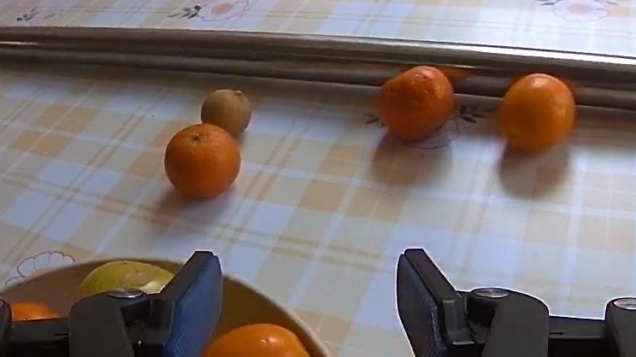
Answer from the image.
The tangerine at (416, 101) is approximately 1.5 in in width.
